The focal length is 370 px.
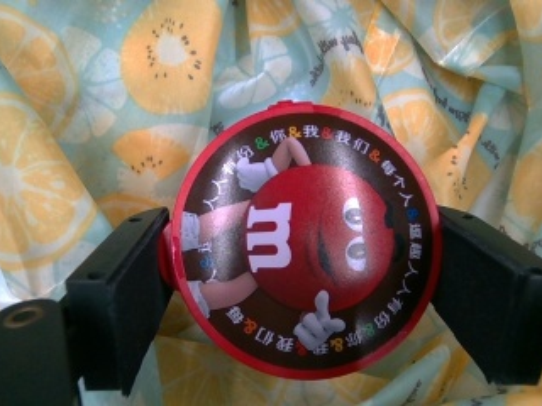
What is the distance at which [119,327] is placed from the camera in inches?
2.64

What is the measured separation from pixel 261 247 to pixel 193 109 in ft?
0.24

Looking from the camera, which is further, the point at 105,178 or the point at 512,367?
the point at 105,178

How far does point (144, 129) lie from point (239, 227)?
0.246ft

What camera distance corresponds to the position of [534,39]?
14.1cm

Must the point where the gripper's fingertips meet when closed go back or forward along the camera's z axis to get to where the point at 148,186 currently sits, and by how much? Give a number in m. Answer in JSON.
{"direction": "forward", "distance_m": 0.030}

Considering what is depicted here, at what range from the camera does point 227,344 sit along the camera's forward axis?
8.4cm

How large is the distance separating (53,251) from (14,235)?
0.036ft

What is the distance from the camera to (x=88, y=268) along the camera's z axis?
6.8 centimetres

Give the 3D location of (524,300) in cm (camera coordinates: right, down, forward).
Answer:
(4.6, 1.8, 6.7)

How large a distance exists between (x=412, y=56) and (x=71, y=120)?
14.4 centimetres

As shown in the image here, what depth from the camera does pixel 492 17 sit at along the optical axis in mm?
151

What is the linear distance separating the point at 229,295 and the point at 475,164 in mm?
125

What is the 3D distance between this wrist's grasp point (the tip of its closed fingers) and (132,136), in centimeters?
7.4

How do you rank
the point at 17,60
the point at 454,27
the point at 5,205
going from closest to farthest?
1. the point at 5,205
2. the point at 17,60
3. the point at 454,27

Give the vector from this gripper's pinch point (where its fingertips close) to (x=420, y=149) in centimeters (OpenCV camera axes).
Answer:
(5.7, -3.1, 4.6)

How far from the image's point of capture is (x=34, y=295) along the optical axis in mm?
103

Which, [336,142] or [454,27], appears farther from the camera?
[454,27]

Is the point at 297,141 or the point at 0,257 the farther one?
the point at 0,257

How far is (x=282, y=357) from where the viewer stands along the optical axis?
84 millimetres

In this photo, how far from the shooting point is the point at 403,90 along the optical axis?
161 mm

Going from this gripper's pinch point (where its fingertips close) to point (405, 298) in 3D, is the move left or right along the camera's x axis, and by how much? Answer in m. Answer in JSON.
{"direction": "right", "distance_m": 0.025}

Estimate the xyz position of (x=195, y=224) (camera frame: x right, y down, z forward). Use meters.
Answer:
(-0.017, 0.005, 0.084)

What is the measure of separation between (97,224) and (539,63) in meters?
0.17

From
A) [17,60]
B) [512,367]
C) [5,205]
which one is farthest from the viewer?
[17,60]

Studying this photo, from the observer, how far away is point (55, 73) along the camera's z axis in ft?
0.45

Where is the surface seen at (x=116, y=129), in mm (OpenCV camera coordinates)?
(-61, -29, 142)
